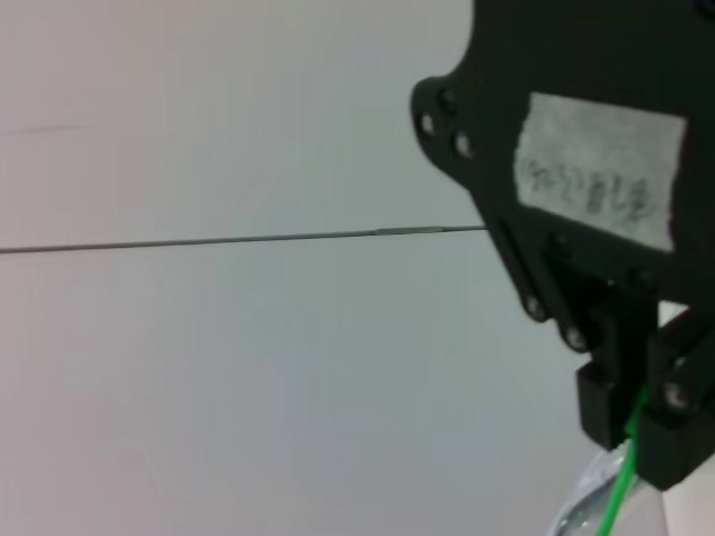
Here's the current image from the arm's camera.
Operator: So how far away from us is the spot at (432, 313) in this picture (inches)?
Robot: Around 17 inches.
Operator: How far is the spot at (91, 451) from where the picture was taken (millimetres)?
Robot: Approximately 415 millimetres.
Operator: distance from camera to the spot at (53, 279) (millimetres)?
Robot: The camera is 441 millimetres from the spot at (53, 279).
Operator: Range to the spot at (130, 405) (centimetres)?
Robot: The camera is 42 centimetres from the spot at (130, 405).
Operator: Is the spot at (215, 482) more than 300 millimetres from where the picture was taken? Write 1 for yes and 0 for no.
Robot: 1
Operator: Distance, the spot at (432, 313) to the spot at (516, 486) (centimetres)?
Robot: Looks like 12 centimetres.
